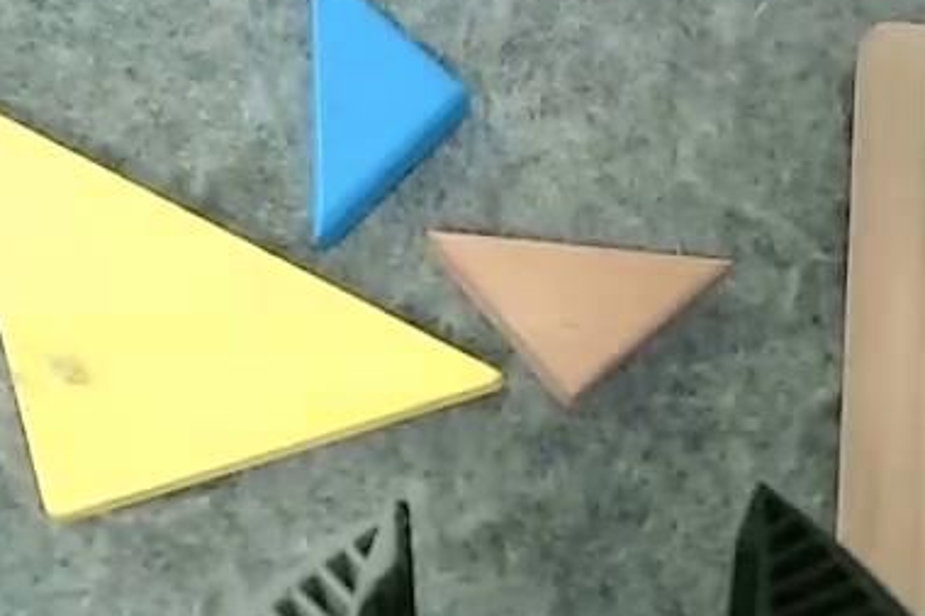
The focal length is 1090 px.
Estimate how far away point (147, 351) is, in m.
0.157
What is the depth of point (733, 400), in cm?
16.3
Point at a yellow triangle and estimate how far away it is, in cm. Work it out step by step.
Pixel: (178, 329)
Edge pixels: (79, 517), (225, 231)
Size in the image = √((225 − 79)² + (517 − 231)²) = 321 px
Real size ≈ 4.5 cm
Depth = focal length × real size ÷ size in the image = 1090 × 4.5 ÷ 321 = 15.3 cm
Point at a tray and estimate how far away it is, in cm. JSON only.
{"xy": [894, 420], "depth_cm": 16.1}
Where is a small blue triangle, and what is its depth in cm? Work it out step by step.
Pixel: (373, 101)
Edge pixels: (310, 103), (468, 103)
Size in the image = 468 − 310 = 158 px
Real size ≈ 2.4 cm
Depth = focal length × real size ÷ size in the image = 1090 × 2.4 ÷ 158 = 16.6 cm
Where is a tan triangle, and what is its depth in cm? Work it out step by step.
Pixel: (578, 303)
Edge pixels: (565, 403), (580, 245)
Size in the image = √((580 − 565)² + (403 − 245)²) = 159 px
Real size ≈ 2.4 cm
Depth = focal length × real size ÷ size in the image = 1090 × 2.4 ÷ 159 = 16.5 cm
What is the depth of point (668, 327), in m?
0.164
